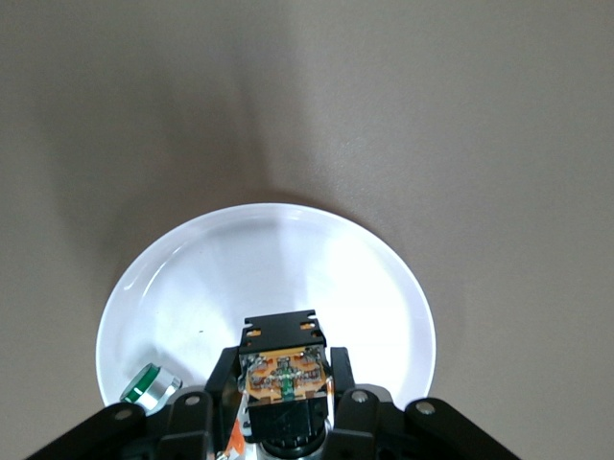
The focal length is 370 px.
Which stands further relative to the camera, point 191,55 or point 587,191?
point 587,191

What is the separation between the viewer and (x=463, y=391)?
0.24 meters

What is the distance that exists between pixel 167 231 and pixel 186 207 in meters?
0.02

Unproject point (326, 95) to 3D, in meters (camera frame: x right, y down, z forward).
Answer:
(0.009, -0.070, 0.189)

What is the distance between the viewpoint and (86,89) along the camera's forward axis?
17.9 cm

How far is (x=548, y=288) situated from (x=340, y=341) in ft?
0.43

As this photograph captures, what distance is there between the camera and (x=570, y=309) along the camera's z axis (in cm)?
23.1

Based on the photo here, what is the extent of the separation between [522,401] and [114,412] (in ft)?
0.82

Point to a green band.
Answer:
[151, 385]

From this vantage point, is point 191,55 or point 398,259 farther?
point 398,259

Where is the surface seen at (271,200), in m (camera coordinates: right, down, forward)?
(-0.021, -0.017, 0.200)

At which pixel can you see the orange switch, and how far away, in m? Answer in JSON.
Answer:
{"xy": [283, 370], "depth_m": 0.135}

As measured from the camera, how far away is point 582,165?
209 millimetres

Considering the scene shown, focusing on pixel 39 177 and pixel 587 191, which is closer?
pixel 39 177

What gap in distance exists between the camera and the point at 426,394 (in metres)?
0.22

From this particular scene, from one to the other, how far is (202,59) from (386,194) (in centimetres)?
11.6

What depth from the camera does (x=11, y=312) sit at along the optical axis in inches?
8.01

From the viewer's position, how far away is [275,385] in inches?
5.19

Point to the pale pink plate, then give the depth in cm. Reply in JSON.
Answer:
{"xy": [279, 259], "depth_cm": 20.2}

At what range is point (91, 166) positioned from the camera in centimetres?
18.8
